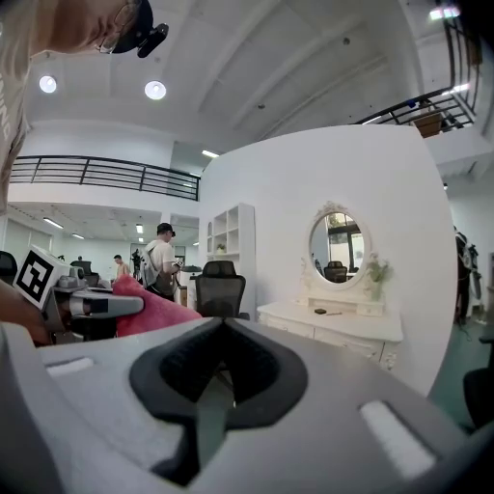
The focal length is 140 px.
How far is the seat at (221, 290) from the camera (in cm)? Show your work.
Real span ≈ 49.4 cm
Opposite edges: (196, 290), (243, 290)
Apparent span = 243 - 196 = 47 px
Distance = focal length × real span / apparent span = 140 × 49.4 / 47 = 147.1 cm
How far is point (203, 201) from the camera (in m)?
3.543
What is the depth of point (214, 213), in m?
2.981
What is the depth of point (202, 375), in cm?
7.7
